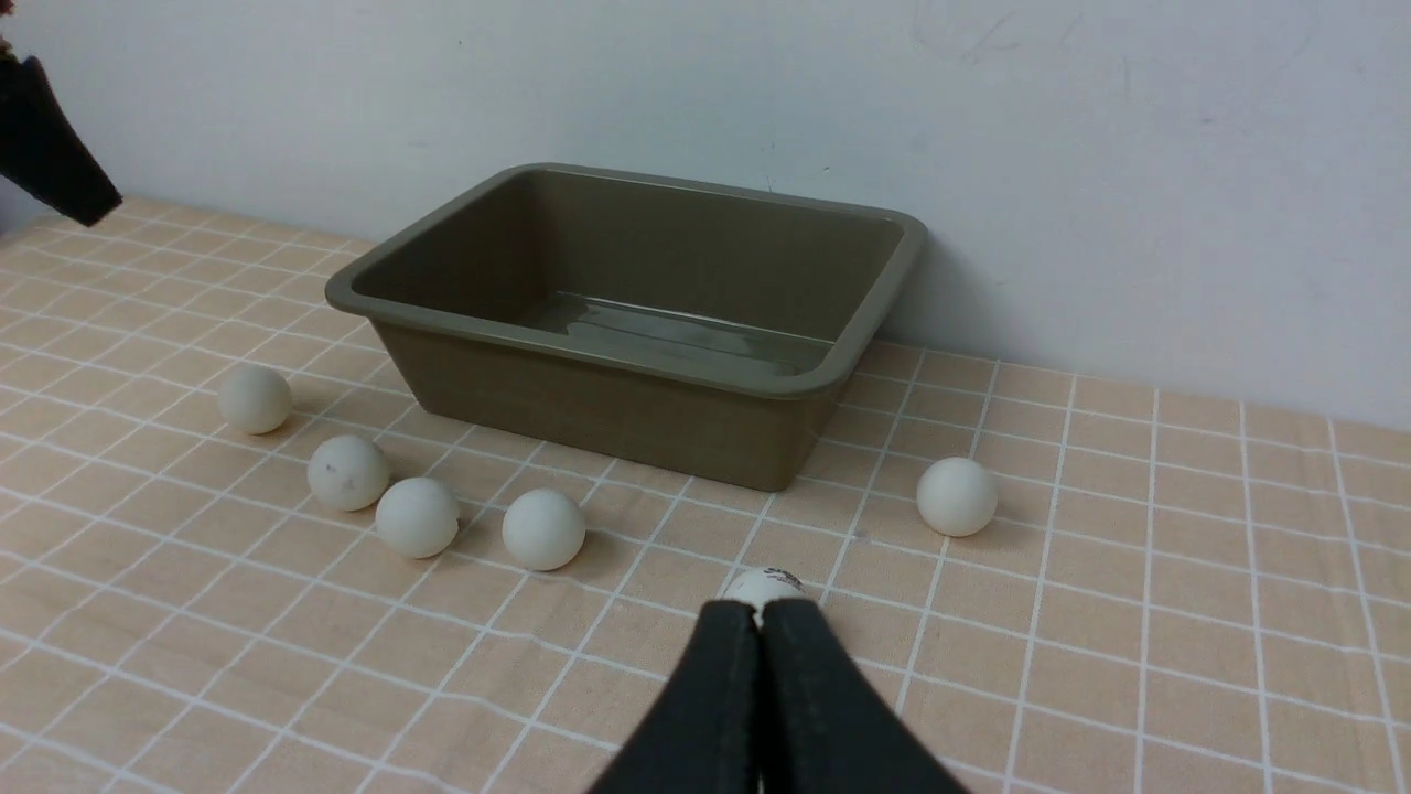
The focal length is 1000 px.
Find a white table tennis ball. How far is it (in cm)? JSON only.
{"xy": [957, 489], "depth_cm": 49.9}
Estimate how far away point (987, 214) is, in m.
0.620
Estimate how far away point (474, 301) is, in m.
0.670
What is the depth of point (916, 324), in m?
0.683
